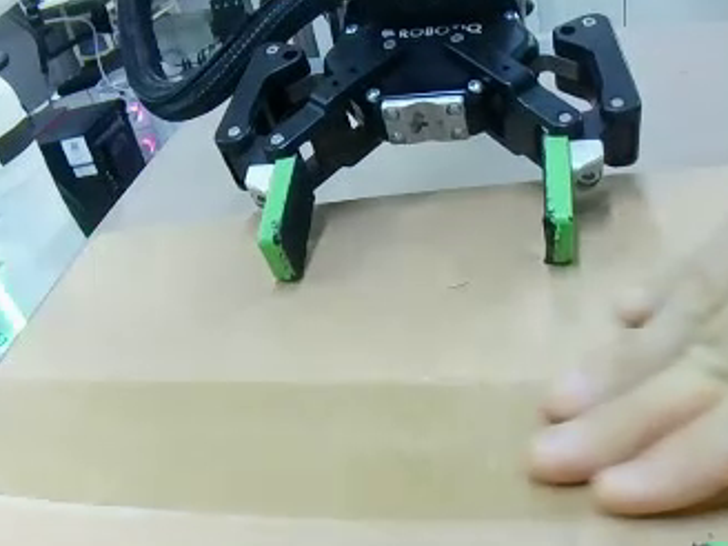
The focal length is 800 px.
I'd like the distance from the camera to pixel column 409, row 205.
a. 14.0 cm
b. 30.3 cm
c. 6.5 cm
b

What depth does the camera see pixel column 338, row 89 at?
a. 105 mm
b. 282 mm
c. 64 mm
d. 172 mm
b

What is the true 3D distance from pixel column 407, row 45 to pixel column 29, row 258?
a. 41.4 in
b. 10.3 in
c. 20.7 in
c

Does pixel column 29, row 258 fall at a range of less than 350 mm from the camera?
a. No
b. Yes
a

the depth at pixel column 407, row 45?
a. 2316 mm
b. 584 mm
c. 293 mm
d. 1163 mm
c

